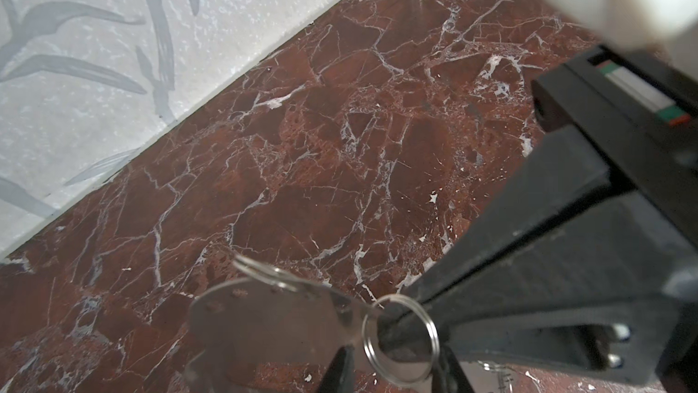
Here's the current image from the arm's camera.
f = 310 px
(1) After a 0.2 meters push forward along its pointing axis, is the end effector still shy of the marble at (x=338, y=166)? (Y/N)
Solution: Y
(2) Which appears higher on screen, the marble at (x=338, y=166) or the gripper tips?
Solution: The marble at (x=338, y=166)
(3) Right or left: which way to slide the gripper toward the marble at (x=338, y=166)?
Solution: Left
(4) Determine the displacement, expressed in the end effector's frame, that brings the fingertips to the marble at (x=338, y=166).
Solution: Left 0.069 meters, then down 0.075 meters, then forward 0.321 meters
